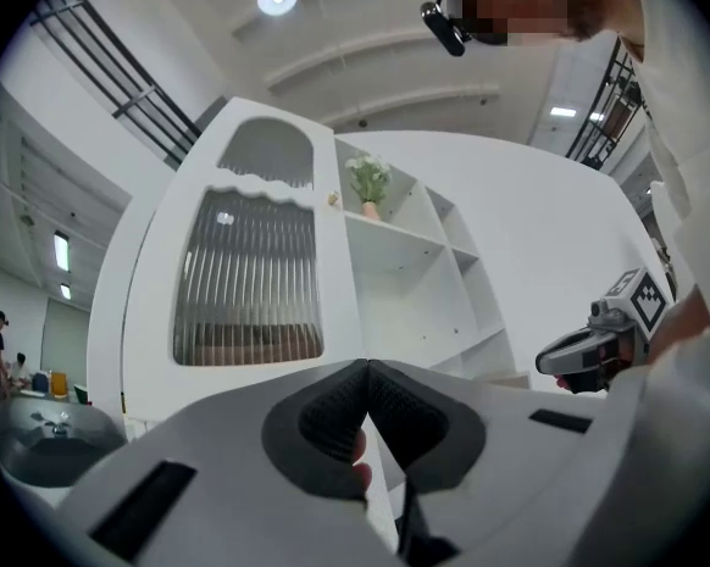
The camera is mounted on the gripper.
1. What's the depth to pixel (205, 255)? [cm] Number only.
19.9
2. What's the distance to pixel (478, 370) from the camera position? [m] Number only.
0.690
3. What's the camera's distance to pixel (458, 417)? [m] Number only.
0.047
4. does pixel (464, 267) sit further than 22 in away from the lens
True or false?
True
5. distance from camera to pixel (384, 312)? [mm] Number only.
642
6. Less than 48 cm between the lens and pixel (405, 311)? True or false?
False
